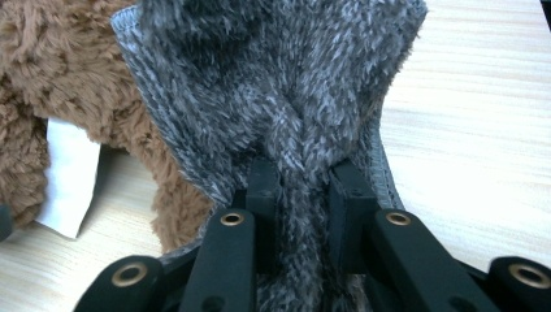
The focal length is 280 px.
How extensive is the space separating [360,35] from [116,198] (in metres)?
0.181

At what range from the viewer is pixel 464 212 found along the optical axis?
16.0 centimetres

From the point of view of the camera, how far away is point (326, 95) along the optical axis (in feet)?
0.292

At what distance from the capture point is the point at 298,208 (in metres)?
0.087

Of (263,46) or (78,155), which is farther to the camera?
(78,155)

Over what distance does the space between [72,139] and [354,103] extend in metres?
0.181

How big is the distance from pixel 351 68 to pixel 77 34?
6.03 inches

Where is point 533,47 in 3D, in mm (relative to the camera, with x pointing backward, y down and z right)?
(-222, -85, 204)

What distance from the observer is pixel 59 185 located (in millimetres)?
184

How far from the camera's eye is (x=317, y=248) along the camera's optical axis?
87mm

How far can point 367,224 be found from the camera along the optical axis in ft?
0.242

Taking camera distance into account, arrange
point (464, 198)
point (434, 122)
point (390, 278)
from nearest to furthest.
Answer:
1. point (390, 278)
2. point (464, 198)
3. point (434, 122)

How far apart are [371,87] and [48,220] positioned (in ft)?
0.699

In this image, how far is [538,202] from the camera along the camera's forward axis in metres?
0.159

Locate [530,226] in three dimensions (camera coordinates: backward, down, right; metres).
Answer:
(-0.152, 0.039, 0.139)

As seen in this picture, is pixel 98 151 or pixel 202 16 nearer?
pixel 202 16

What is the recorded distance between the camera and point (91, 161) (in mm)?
182
